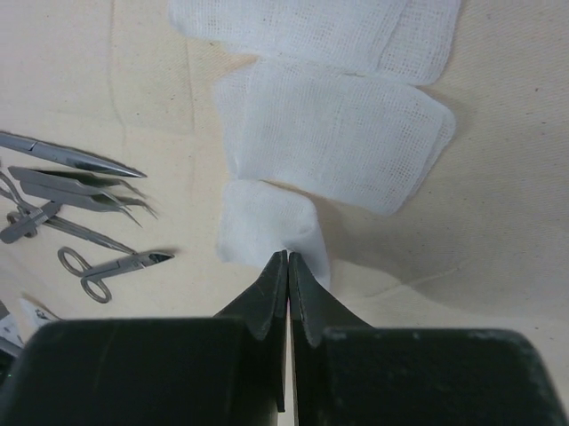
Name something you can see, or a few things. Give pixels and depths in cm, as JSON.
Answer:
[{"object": "small gauze square", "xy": [258, 222], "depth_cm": 15.5}]

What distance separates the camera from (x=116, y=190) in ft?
0.62

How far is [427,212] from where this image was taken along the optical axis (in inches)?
4.80

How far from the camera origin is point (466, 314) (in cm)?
13.9

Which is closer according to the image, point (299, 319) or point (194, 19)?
point (299, 319)

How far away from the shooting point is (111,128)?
0.17 m

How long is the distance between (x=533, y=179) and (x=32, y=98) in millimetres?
223

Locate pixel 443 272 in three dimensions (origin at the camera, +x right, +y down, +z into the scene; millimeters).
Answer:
(58, 20, 133)

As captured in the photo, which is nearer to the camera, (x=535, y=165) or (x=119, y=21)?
(x=535, y=165)

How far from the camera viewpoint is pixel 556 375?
0.14 meters

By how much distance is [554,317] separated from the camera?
0.407 feet

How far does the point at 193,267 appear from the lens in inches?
7.85

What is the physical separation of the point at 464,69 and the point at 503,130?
0.02 metres

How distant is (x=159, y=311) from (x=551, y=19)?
252 millimetres

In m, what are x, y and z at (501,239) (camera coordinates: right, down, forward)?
(0.070, 0.007, 0.116)

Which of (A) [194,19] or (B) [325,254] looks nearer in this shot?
(A) [194,19]

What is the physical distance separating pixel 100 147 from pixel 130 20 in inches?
2.78

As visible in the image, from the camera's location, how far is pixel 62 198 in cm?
21.0
